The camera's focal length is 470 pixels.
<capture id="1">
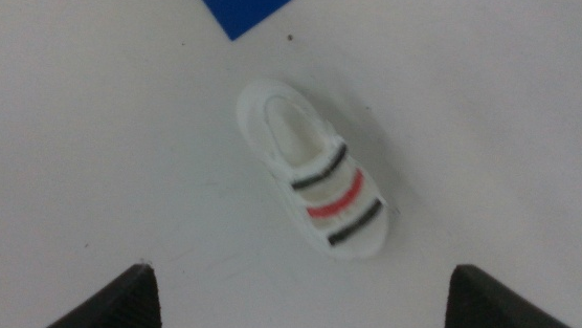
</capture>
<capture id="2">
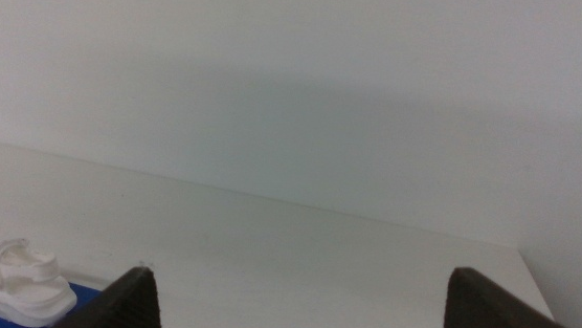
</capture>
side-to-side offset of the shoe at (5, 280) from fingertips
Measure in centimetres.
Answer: left by 22.6
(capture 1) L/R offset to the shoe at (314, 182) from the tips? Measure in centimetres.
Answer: right by 1.4
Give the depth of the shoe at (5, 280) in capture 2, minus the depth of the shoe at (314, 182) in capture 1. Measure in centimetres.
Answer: 10.0
